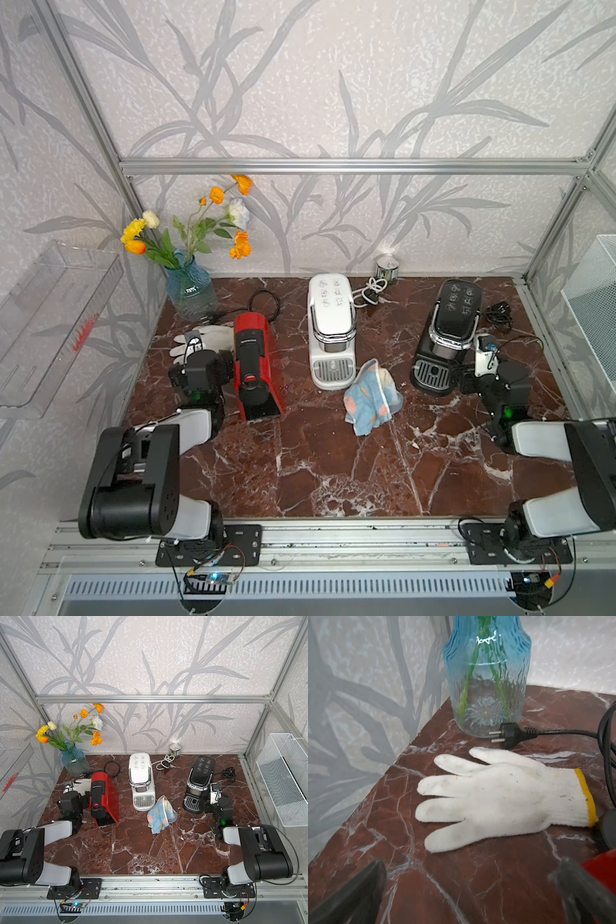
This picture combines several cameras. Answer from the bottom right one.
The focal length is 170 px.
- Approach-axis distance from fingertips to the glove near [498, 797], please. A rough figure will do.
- 11 centimetres
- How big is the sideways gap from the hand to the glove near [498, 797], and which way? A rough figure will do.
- right 3 centimetres
